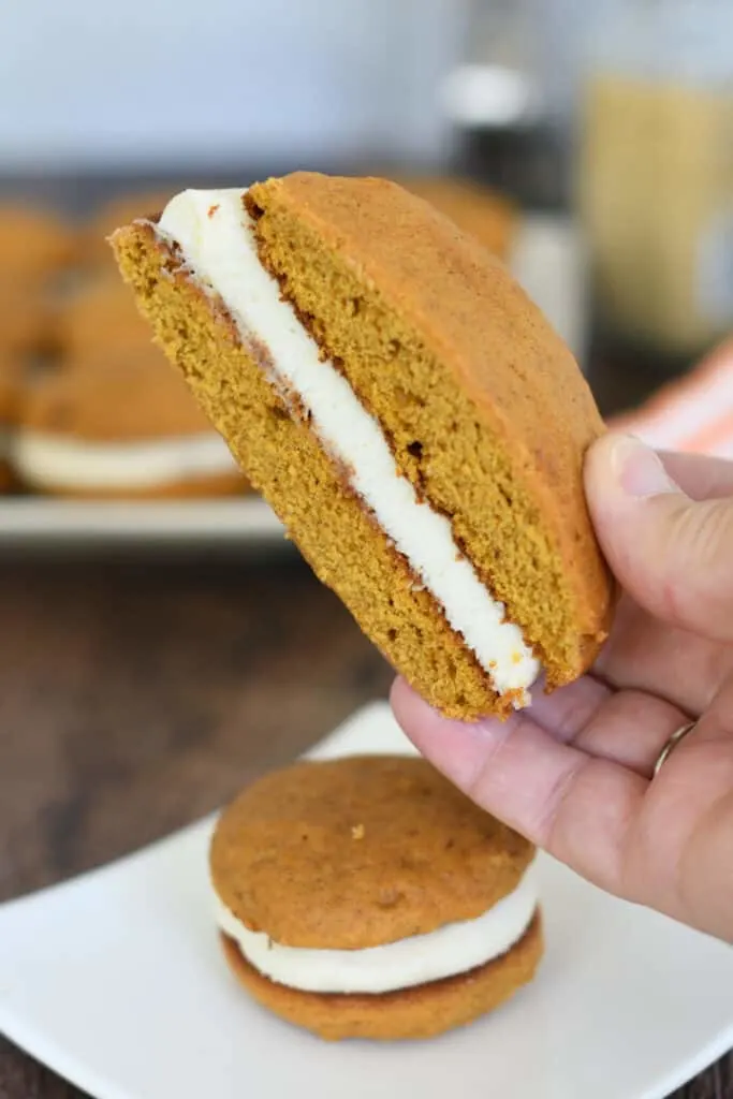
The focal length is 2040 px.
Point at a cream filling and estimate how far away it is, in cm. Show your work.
Pixel: (340, 426)
Endpoints: (182, 193), (525, 699)
Size in pixels = √((525 − 182)² + (699 − 193)²) = 611 px
Physical size ≈ 7.4 cm
Depth = focal length × physical size / size in pixels = 2040 × 7.4 / 611 = 24.7 cm
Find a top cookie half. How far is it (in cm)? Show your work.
Pixel: (394, 419)
Endpoints: (226, 190), (578, 674)
Size in pixels = √((578 − 226)² + (674 − 190)²) = 598 px
Physical size ≈ 7.1 cm
Depth = focal length × physical size / size in pixels = 2040 × 7.1 / 598 = 24.2 cm
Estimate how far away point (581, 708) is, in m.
0.28
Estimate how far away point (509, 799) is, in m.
0.26
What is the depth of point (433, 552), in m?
0.25
